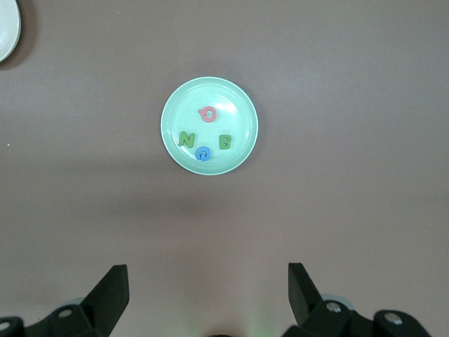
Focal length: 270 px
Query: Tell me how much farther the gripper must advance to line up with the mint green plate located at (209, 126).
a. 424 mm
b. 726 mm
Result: a.
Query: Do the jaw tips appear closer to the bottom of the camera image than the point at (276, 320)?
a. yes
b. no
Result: b.
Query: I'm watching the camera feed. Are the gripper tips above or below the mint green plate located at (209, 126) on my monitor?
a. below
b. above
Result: a.
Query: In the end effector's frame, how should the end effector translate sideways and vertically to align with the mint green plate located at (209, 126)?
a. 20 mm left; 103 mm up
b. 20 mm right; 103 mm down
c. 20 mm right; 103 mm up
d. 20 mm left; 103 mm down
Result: a.
